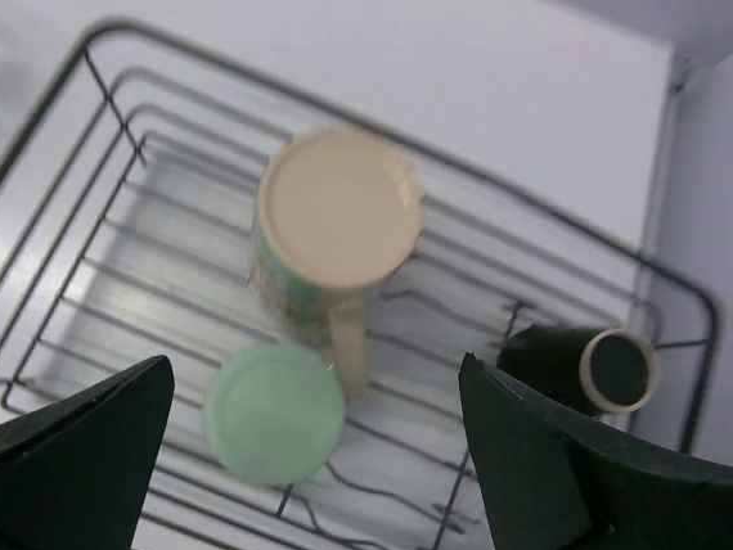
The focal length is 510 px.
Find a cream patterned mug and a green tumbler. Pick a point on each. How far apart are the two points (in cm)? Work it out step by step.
Cream patterned mug: pixel (338, 212), depth ≈ 22.2 cm
Green tumbler: pixel (273, 413), depth ≈ 21.1 cm
Gap in the image plane ≈ 9.0 cm
Depth gap = 22.2 − 21.1 = 1.1 cm
Straight-line distance = √(gap in the image plane² + depth gap²) = √(9.0² + 1.1²) = 9.1 cm
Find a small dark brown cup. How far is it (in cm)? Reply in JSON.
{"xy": [579, 368], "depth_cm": 29.4}
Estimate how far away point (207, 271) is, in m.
0.372
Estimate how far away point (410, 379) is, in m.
0.381
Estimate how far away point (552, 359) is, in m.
0.319
